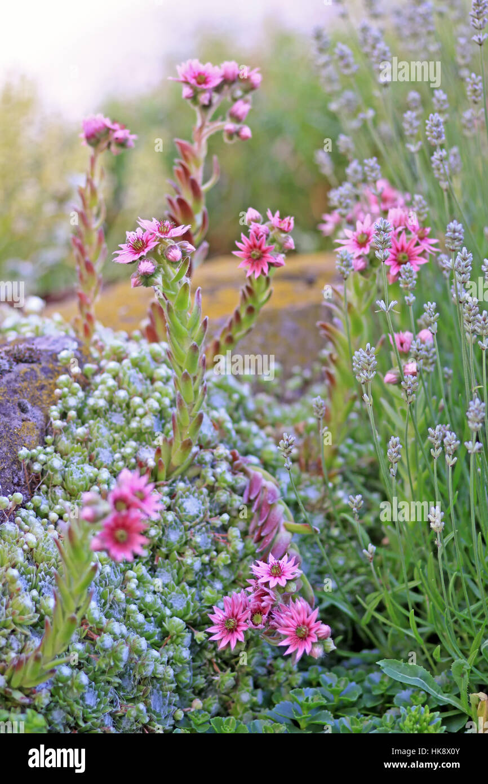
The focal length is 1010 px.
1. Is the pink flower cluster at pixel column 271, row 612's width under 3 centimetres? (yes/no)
No.
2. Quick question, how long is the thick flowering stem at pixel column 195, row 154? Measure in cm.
13.7
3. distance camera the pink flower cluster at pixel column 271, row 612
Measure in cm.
41.4
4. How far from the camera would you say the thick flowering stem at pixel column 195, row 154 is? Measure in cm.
48.6
